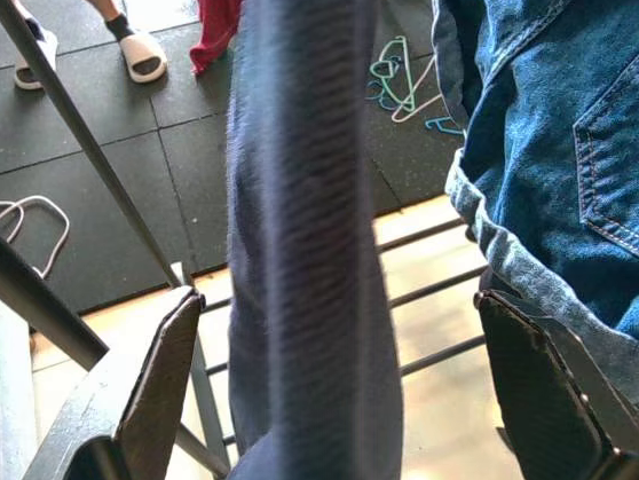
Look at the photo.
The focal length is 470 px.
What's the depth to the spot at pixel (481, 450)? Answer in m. 0.767 m.
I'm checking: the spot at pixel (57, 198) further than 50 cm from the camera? Yes.
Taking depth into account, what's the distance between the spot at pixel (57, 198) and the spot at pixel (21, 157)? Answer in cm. 17.3 cm.
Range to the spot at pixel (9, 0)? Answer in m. 0.477 m.
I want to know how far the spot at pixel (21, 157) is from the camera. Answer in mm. 1101 mm.
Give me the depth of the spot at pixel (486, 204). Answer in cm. 30.0 cm.
